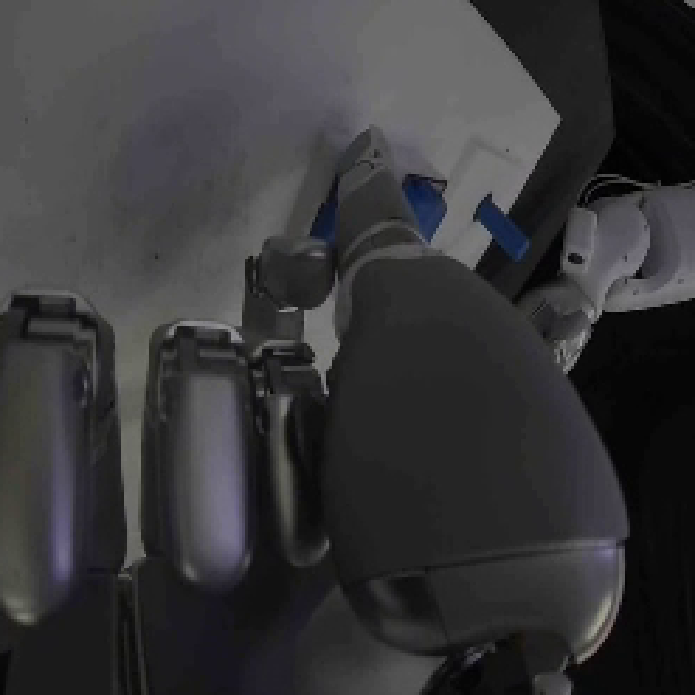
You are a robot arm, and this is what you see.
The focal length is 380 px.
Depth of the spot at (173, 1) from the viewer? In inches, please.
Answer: 3.1 in.
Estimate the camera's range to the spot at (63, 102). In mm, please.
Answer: 74 mm.
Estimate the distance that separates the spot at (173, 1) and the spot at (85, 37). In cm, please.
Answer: 2.5 cm.
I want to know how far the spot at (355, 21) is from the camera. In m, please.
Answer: 0.120 m.
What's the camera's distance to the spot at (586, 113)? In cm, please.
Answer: 38.1 cm.
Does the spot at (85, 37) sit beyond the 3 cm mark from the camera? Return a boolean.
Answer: True
